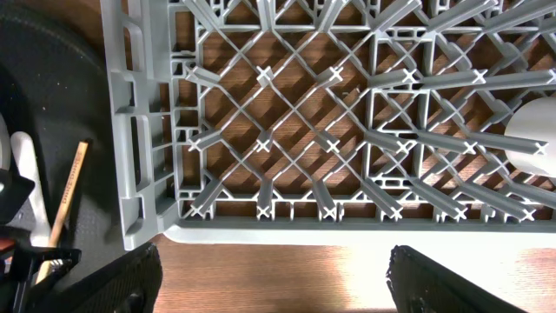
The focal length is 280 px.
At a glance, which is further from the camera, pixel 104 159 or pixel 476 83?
pixel 104 159

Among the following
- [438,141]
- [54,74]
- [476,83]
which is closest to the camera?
[476,83]

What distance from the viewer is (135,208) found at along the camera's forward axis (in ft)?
0.801

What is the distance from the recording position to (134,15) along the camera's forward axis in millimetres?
229

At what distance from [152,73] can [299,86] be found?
143 mm

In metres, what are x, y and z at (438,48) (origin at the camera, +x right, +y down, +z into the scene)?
(0.165, -0.109, 0.284)

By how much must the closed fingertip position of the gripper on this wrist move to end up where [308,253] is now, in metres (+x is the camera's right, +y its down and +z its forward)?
(0.040, 0.083, 0.245)

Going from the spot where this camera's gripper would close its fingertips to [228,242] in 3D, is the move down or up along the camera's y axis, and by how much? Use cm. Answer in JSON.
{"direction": "down", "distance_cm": 5.9}

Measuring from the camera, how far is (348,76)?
296 mm

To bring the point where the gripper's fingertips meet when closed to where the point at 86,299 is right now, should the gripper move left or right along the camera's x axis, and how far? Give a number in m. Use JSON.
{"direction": "left", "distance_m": 0.039}

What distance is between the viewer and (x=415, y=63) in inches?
11.15

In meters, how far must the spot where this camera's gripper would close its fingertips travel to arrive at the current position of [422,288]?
0.044

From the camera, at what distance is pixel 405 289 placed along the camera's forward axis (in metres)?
0.085

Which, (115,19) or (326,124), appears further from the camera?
(326,124)

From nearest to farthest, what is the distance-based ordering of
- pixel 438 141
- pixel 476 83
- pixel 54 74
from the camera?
pixel 476 83 → pixel 438 141 → pixel 54 74

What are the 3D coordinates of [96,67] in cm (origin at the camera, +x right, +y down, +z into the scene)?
(-19.1, -9.4, 29.8)

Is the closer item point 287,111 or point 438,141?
point 438,141

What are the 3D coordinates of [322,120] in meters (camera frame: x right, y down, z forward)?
(0.051, -0.038, 0.306)

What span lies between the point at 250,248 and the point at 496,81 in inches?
11.97

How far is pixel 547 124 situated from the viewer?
242 mm

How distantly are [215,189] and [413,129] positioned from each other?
21.4cm

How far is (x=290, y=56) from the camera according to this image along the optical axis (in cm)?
28.3

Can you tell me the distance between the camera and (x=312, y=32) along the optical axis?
0.285 meters

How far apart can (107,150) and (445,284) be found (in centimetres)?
33.9

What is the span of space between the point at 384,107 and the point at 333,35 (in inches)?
3.58

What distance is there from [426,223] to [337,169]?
0.382ft

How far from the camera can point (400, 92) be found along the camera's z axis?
286mm
